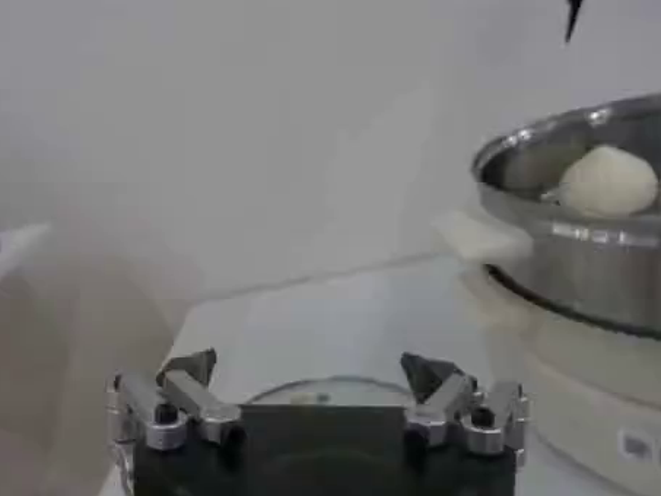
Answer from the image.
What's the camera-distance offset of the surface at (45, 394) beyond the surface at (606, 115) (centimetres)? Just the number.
44.1
